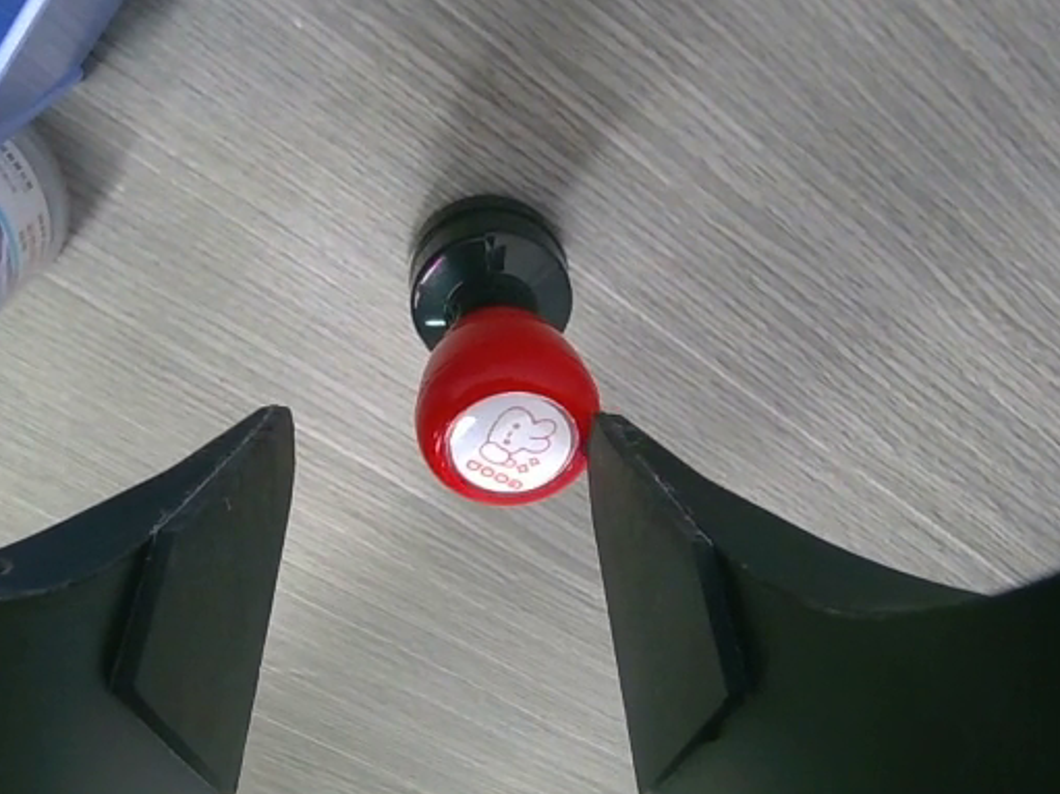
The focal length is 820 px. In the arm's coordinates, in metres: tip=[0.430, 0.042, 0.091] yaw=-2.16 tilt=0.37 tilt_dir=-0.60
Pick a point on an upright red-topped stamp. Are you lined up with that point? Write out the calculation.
Upright red-topped stamp: pixel (503, 397)
Where the gripper would land: (438, 410)
Offset right in the picture ≈ 0.012 m
Offset up in the picture ≈ 0.004 m
Picture right, in the arm's axes = (cos(yaw), sin(yaw)) = (cos(-2.16), sin(-2.16)) = (-0.556, -0.831)
Picture up, in the arm's axes = (-sin(yaw), cos(yaw)) = (0.831, -0.556)
Move = offset right × picture right + offset up × picture up = 0.012 × (-0.556, -0.831) + 0.004 × (0.831, -0.556) = (-0.003, -0.012) m
New position = tip + move = (0.430, 0.042) + (-0.003, -0.012) = (0.427, 0.030) m
Distance to move = √((-0.003)² + (-0.012)²) = 0.012 m
Lined up (within 0.02 m)? 0.012 < 0.02, so yes
